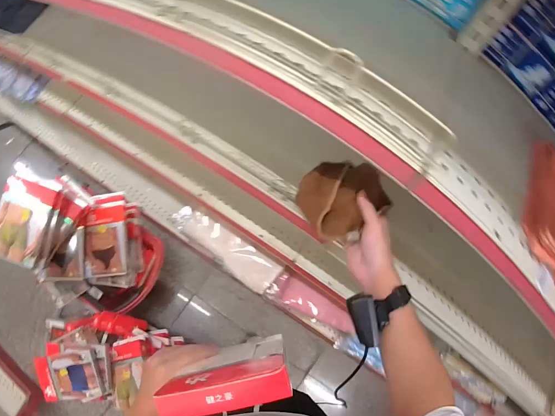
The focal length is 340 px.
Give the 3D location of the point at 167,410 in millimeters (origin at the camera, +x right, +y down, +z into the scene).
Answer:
(-100, 195, 273)

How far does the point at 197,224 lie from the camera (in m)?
1.183

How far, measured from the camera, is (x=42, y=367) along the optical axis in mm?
686

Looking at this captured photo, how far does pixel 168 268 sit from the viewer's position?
142.5 cm

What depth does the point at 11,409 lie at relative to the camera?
2.806ft

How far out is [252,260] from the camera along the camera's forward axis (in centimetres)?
119.3

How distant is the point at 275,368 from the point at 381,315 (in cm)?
19.1

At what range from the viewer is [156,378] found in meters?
0.375

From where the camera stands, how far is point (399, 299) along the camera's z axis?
43.0cm

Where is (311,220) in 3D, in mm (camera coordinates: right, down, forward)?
(48, 18, 480)

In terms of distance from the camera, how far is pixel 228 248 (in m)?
1.210

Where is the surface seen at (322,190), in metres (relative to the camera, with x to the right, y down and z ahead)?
(0.064, -0.025, 0.481)

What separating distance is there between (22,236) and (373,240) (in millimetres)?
712

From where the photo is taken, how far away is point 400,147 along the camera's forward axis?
1.141 ft

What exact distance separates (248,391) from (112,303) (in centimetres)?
101.4
